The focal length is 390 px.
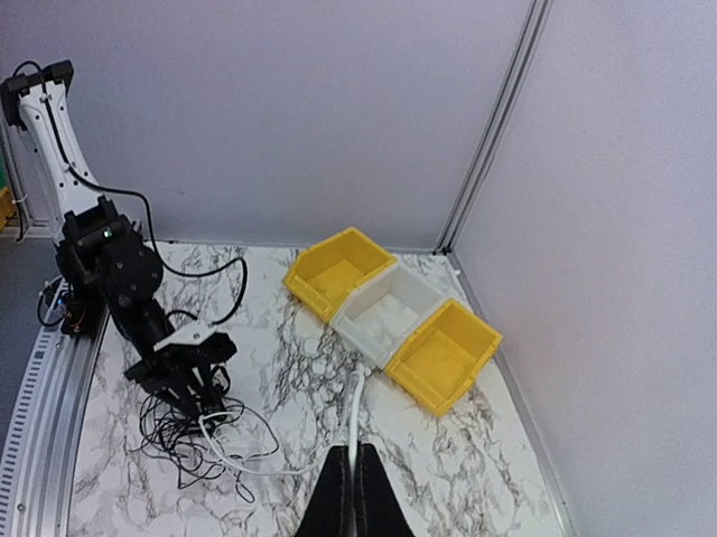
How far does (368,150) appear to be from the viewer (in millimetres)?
764

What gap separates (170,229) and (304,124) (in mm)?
377

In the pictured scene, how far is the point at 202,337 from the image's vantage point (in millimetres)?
377

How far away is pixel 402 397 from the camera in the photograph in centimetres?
59.4

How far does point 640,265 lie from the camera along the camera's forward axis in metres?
0.421

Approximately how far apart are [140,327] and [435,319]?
44.8cm

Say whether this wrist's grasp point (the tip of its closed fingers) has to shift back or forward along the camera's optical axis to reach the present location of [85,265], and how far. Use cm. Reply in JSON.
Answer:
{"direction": "forward", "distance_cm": 27.9}

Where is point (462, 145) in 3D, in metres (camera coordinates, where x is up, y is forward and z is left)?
(0.261, 0.791, -0.246)

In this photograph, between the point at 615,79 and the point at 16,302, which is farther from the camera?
the point at 16,302

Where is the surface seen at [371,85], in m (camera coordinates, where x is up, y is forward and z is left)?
(0.338, 0.671, -0.041)

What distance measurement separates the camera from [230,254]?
2.493 feet

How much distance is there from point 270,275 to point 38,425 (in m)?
0.498

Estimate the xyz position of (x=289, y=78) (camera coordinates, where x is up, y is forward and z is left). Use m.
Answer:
(0.337, 0.637, 0.107)

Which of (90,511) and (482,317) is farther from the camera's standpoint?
(482,317)

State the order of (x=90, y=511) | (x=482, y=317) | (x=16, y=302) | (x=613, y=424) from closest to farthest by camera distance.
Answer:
1. (x=90, y=511)
2. (x=613, y=424)
3. (x=16, y=302)
4. (x=482, y=317)

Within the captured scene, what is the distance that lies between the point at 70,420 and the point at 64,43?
2.087 feet

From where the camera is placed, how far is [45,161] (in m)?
0.346

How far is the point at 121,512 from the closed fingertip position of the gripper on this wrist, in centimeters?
47.6

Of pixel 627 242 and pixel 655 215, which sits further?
pixel 627 242

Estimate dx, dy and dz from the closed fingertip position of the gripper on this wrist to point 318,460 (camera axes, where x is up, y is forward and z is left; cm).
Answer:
(-21.7, 39.5, 4.3)

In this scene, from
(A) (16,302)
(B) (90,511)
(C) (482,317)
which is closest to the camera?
(B) (90,511)

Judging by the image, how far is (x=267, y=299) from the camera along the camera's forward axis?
0.692 meters

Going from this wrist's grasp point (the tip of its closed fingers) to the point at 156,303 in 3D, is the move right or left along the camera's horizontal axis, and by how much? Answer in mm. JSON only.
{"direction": "left", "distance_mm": 229}

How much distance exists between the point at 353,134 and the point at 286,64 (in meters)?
0.196

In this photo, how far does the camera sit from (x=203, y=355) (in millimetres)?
372

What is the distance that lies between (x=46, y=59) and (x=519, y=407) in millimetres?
1077

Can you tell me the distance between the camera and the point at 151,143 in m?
0.661
